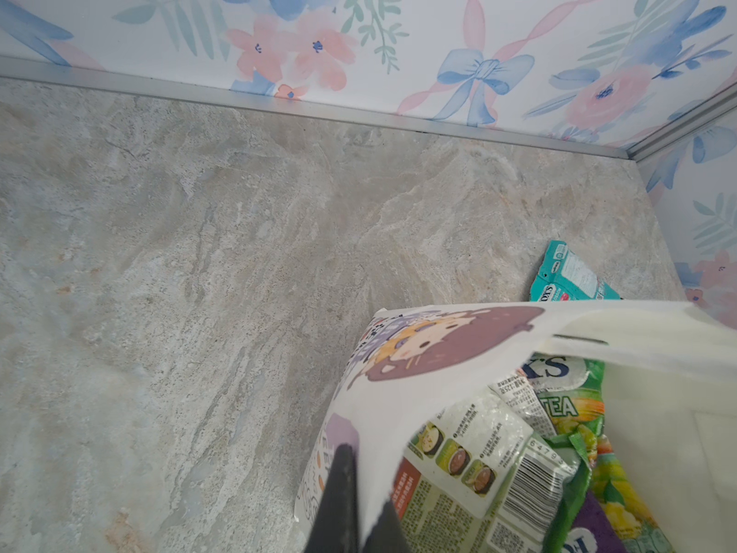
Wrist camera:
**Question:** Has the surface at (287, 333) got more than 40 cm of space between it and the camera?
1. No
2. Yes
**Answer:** 1

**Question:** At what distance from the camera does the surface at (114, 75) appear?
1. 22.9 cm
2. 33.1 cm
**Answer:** 2

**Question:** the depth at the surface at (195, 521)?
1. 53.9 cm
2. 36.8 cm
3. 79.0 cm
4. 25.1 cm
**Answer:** 4

